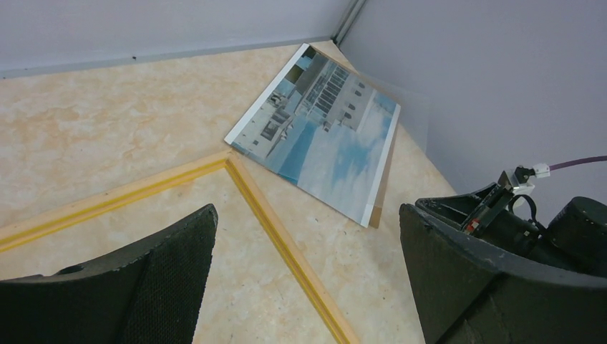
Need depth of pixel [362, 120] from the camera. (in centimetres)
Looks like 72cm.

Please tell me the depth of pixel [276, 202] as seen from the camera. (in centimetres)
Around 52cm.

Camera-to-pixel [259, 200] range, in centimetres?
Approximately 49cm.

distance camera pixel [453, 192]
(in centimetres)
It's roughly 73cm from the lens.

